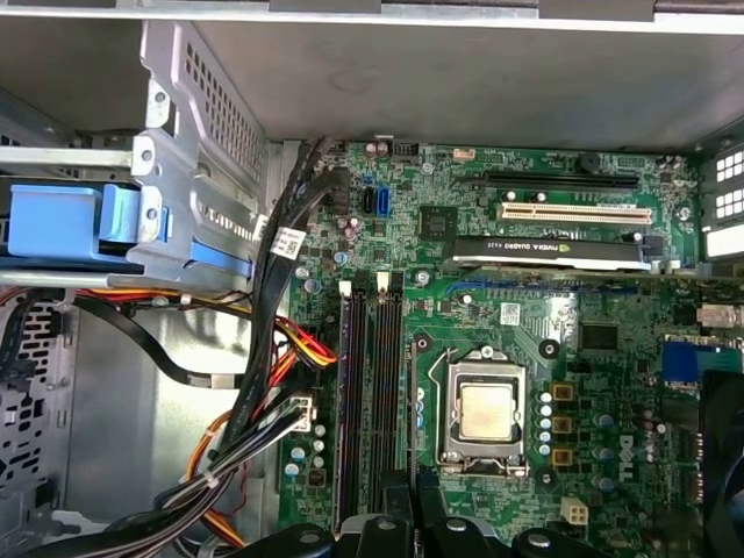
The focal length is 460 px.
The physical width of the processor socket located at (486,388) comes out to five centimetres.
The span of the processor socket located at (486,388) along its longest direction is seven centimetres.
